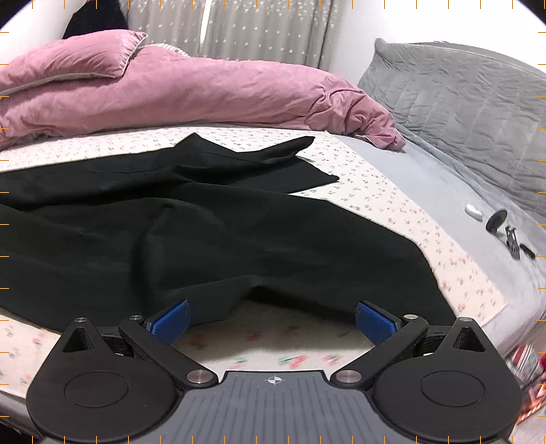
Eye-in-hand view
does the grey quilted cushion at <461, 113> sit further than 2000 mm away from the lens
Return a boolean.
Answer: false
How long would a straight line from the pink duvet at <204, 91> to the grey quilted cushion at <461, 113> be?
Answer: around 959 mm
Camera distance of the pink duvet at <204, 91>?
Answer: around 591 mm
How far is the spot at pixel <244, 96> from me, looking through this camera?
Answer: around 635 mm
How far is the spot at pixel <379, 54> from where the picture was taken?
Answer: around 1273 mm
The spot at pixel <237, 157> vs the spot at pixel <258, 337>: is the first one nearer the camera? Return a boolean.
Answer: false
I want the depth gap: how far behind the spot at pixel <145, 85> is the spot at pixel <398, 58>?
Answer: around 577 mm
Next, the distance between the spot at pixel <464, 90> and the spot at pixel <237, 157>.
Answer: around 1018 mm
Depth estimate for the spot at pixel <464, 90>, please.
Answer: around 715 mm
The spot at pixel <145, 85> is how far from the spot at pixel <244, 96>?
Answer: around 274 mm
